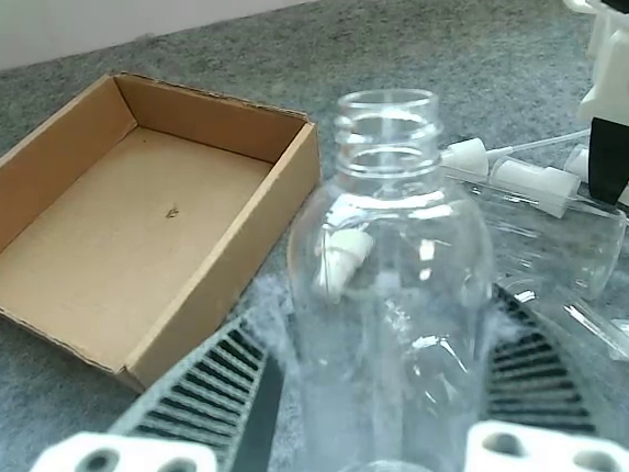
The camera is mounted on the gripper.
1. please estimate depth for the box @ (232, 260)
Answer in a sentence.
The camera is 229 millimeters from the box @ (232, 260).
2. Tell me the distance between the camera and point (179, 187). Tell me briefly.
304 millimeters from the camera.
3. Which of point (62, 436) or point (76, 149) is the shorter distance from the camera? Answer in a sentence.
Point (62, 436) sits closer.
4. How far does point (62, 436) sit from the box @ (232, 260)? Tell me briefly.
Just about 104 millimeters.
